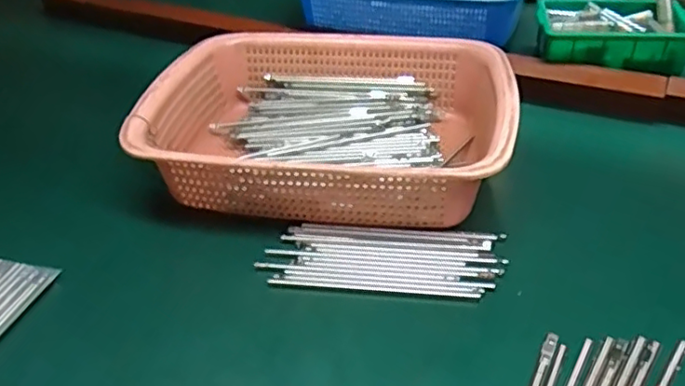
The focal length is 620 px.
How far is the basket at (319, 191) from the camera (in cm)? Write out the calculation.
Endpoints: (123, 121), (516, 139)
Real size ≈ 33.7 cm
Size in pixels = √((516 − 123)² + (139 − 121)²) = 393 px
Distance from the camera = focal length × real size ÷ size in pixels = 620 × 33.7 ÷ 393 = 53.2 cm
